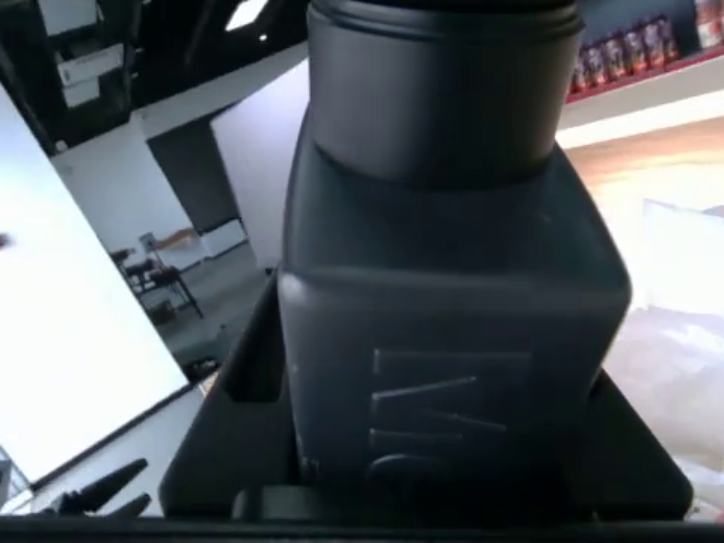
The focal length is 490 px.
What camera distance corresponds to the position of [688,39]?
5.625 ft

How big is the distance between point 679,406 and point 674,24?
78.84 inches

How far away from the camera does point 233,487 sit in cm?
6.8

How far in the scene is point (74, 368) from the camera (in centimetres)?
304.3

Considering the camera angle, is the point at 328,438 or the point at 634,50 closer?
the point at 328,438

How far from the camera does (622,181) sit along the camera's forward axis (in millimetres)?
539

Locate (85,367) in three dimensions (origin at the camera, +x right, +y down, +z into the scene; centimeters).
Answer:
(-172.1, 59.9, 307.2)

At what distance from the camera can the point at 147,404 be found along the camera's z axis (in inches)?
129.32

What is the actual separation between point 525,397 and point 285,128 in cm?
73.3

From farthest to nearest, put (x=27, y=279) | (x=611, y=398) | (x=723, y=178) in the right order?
(x=27, y=279), (x=723, y=178), (x=611, y=398)

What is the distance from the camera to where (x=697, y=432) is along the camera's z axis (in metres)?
0.241

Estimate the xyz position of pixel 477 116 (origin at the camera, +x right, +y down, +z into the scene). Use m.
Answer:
(0.013, -0.017, 0.056)

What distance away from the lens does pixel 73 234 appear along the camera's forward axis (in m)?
2.979

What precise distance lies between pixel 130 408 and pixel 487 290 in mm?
3636

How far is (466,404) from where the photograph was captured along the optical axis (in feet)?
0.202

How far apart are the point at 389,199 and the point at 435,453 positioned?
3.5 cm

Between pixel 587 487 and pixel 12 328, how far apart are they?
3480 mm

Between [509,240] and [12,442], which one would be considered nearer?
[509,240]

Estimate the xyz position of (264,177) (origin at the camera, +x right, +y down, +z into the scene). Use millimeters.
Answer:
(-159, -154, 819)

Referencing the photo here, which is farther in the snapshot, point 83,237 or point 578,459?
point 83,237

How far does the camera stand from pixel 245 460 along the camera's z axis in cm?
7.1

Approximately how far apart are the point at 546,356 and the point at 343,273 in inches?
1.00

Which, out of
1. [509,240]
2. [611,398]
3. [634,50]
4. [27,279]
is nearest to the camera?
[509,240]
